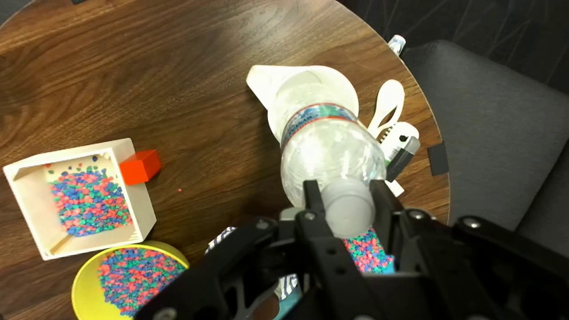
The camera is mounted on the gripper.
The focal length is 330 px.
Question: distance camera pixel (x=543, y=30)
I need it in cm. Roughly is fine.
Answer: 156 cm

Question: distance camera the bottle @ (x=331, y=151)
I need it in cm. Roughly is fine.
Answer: 19 cm

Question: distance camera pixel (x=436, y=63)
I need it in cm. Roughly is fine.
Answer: 118 cm

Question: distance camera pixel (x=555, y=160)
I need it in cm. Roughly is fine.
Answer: 130 cm

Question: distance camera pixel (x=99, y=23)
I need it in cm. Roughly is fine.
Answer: 42 cm

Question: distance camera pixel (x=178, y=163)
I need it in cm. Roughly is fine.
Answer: 48 cm

